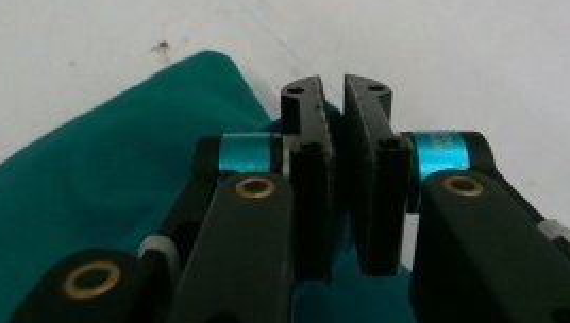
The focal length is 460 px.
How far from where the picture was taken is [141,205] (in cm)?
16.7

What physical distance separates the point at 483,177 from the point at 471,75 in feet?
0.349

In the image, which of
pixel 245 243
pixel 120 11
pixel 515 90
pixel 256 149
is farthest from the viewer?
pixel 120 11

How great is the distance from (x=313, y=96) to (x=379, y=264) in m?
0.041

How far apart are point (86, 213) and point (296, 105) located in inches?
3.98

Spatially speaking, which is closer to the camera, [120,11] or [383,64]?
[383,64]

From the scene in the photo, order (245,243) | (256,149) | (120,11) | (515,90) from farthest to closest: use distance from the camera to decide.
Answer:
(120,11) > (515,90) > (256,149) > (245,243)

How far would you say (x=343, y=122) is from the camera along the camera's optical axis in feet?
0.402

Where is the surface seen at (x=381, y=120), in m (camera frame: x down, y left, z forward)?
(-0.009, -0.020, 0.097)

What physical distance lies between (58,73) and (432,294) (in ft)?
0.643

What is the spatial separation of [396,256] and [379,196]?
0.014 m

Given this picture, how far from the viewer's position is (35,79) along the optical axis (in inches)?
8.34

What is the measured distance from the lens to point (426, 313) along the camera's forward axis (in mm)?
79

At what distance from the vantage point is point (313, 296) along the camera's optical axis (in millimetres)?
138

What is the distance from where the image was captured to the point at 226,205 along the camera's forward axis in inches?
2.84

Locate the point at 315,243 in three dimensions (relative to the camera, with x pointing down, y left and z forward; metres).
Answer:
(0.016, -0.006, 0.091)

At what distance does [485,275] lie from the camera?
58mm

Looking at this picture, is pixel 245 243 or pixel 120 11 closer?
pixel 245 243

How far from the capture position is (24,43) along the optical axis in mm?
224

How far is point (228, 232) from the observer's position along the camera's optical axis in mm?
66

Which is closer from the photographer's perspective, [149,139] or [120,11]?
[149,139]

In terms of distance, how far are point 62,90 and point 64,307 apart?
0.567 ft

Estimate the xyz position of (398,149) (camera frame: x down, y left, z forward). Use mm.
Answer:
(-2, -21, 86)
